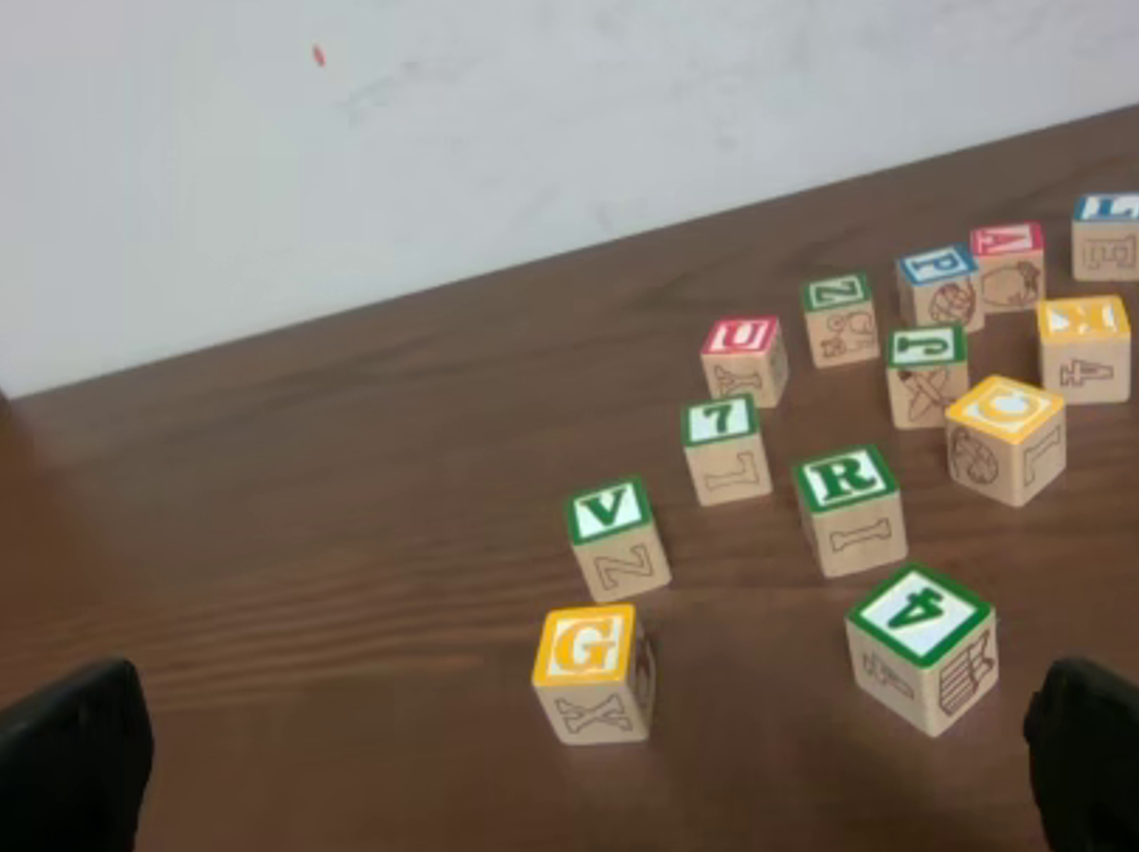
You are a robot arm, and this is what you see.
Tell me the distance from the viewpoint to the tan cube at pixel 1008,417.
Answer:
312 millimeters.
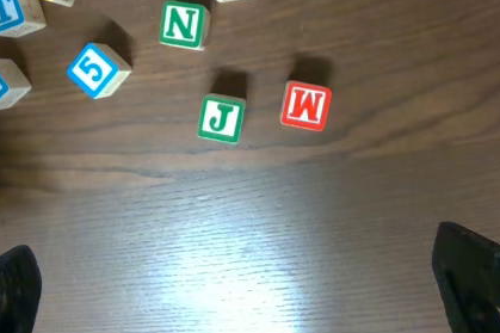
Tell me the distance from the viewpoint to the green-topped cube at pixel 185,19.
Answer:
268 millimeters.
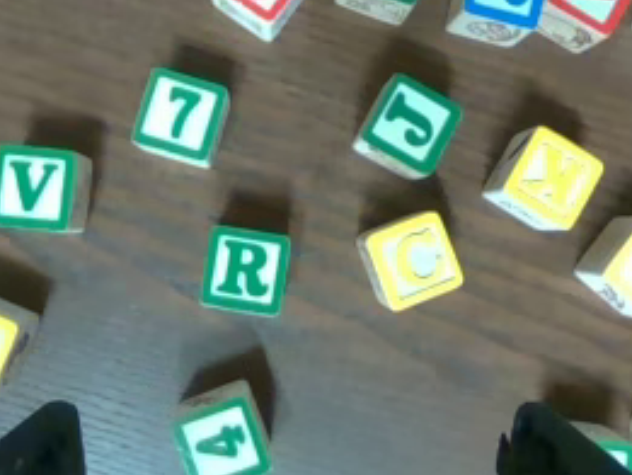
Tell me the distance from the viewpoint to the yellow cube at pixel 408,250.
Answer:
293 millimeters.
